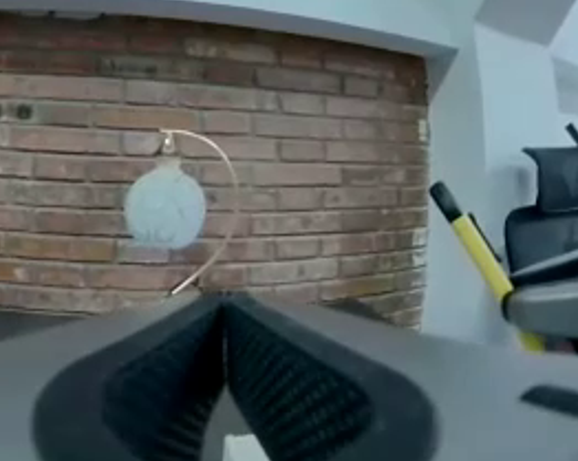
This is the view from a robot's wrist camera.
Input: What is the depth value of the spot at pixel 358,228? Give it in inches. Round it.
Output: Approx. 35 in
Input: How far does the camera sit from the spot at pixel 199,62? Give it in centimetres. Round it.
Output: Approx. 66 cm
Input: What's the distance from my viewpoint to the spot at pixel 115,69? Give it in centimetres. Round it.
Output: Approx. 59 cm
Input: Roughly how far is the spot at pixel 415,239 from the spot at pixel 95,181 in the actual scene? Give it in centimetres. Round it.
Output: Approx. 85 cm
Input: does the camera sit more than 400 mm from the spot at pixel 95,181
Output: Yes
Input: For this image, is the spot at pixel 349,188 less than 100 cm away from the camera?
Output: Yes
